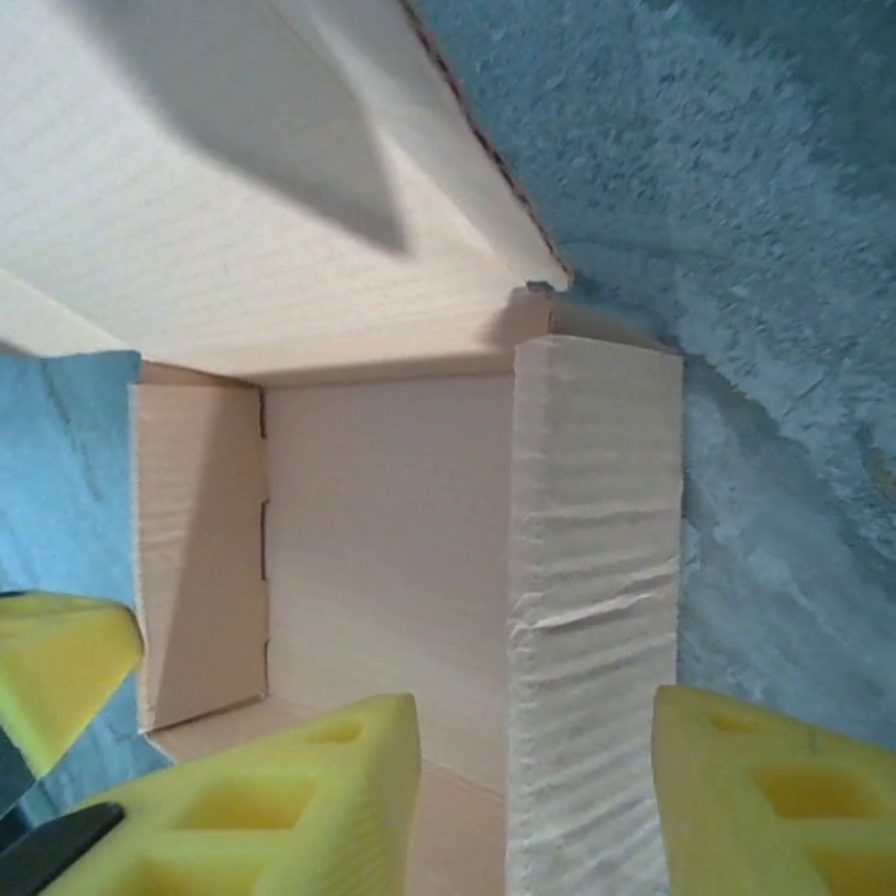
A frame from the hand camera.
Only counting the approach direction, the box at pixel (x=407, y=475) is forward of the fingertip plane by 100 millimetres.
The left/right gap between the gripper fingers and the box measures 32 millimetres left.
